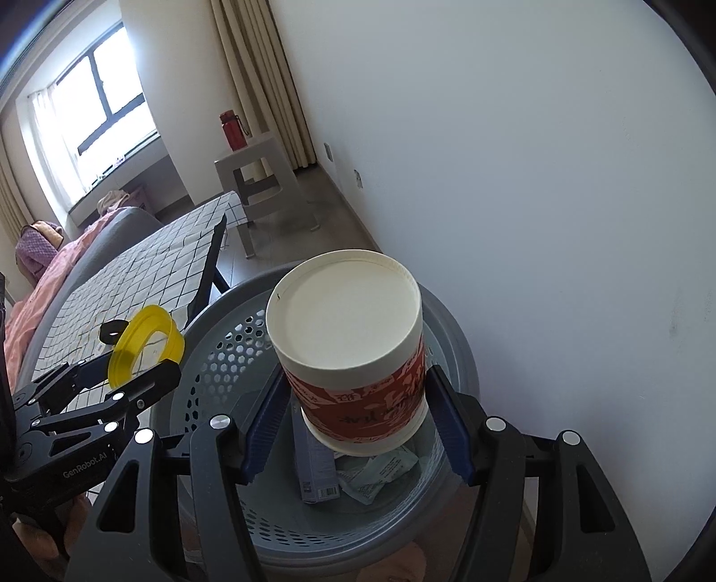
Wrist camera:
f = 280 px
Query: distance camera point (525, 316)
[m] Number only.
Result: 0.27
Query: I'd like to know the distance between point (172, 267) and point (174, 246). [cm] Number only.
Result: 10
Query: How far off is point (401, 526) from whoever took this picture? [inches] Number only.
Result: 4
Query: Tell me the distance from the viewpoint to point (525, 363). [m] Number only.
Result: 0.29
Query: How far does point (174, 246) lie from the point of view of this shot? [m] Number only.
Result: 0.45
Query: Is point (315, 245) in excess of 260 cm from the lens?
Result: No
